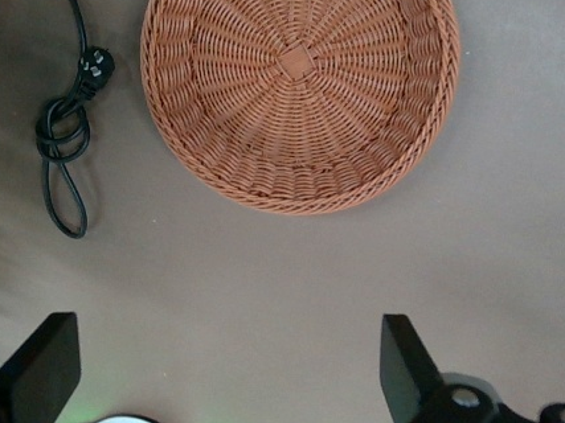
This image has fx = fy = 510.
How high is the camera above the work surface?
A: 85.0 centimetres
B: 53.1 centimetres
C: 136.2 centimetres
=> B
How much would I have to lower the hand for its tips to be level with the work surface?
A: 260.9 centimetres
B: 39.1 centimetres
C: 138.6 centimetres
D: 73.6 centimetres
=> B
